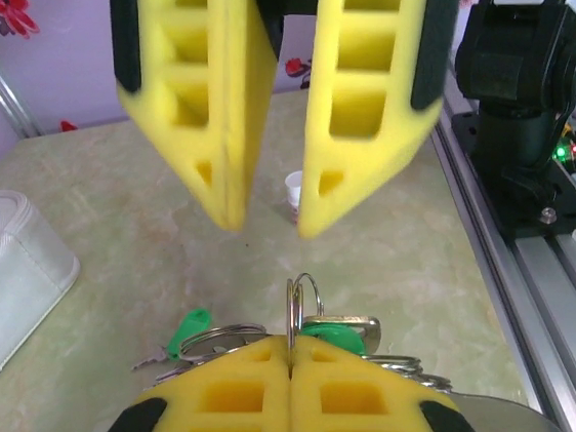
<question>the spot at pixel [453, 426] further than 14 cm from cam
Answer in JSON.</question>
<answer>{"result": false}</answer>
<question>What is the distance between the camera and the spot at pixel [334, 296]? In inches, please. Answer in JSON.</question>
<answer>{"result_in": 12.7}</answer>
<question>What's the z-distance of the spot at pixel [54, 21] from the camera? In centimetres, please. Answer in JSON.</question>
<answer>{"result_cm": 65.2}</answer>
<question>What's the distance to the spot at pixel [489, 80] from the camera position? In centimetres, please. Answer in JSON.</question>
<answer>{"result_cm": 31.0}</answer>
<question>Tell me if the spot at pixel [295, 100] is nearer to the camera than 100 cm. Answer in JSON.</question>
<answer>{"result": true}</answer>
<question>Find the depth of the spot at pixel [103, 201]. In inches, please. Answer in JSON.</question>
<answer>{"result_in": 20.1}</answer>
